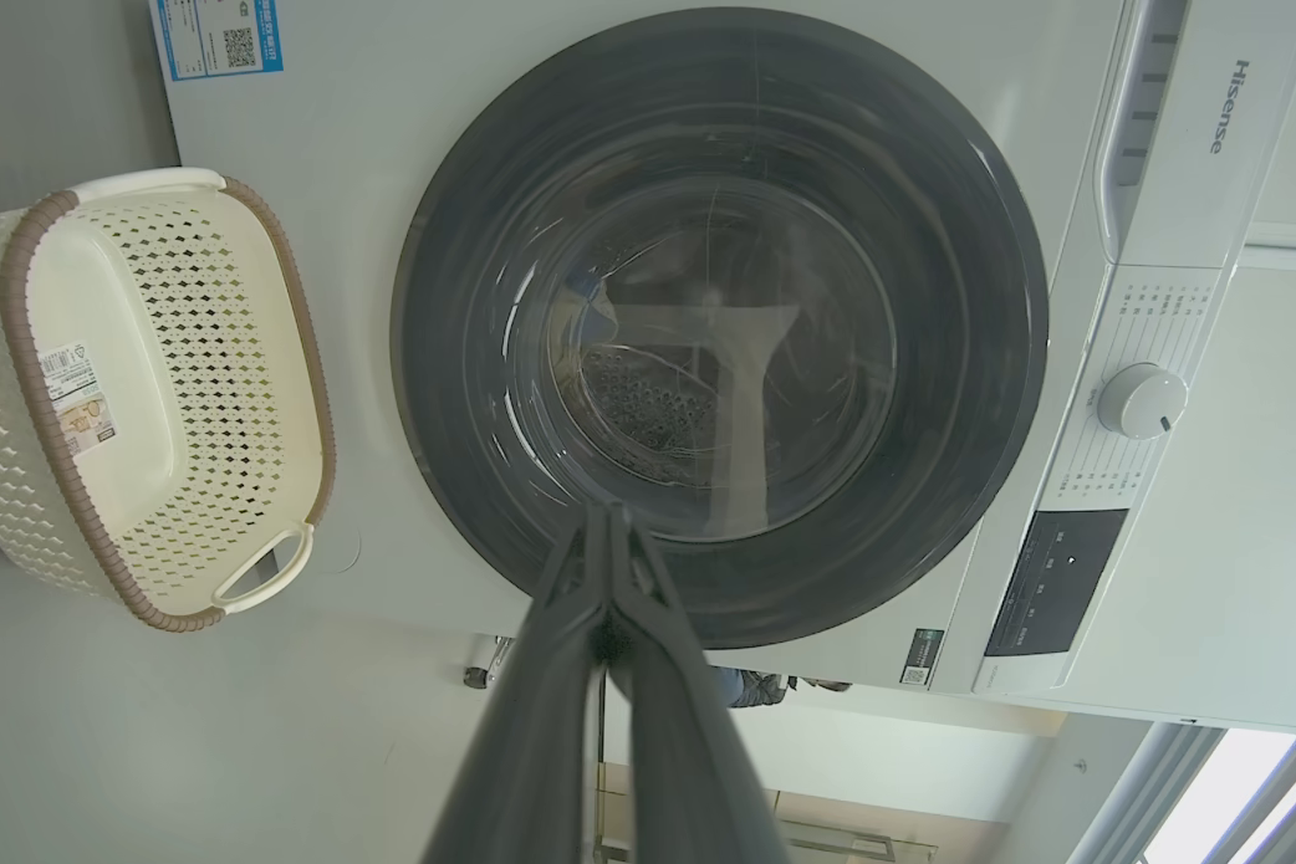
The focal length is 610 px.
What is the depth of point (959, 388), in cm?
42.1
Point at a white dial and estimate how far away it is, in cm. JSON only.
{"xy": [1141, 400], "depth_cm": 39.1}
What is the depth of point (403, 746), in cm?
108.6
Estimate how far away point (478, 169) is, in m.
0.420
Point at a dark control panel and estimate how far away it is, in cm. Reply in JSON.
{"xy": [1055, 582], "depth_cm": 46.4}
